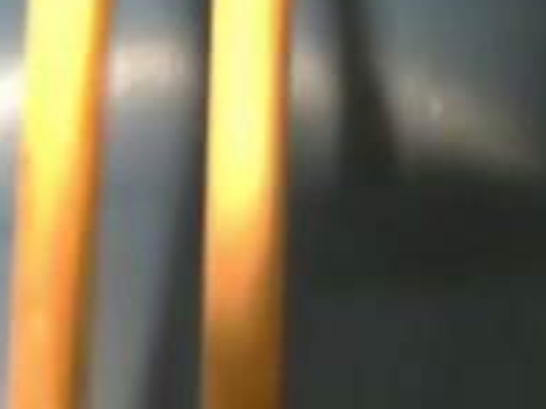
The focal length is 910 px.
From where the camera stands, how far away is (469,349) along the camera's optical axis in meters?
0.120

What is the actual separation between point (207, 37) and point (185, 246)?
2.9cm

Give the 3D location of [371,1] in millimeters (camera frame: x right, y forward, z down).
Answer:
(12, 110, -25)

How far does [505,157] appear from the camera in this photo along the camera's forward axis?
11.5 cm

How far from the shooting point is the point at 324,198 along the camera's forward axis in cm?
12.3

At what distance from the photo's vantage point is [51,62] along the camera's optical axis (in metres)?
0.090

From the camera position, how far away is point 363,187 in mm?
122

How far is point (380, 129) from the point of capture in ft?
0.392

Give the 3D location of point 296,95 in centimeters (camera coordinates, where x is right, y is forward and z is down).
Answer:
(0.3, 11.9, -1.4)

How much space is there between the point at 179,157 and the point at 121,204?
11 mm

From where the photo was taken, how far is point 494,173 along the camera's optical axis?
0.117m

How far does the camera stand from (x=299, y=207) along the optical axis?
123 millimetres

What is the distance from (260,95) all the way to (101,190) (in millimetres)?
48

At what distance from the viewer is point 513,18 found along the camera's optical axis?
0.104 metres

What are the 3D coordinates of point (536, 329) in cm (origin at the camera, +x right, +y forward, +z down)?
(3.3, 11.8, 1.6)

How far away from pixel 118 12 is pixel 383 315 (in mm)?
53
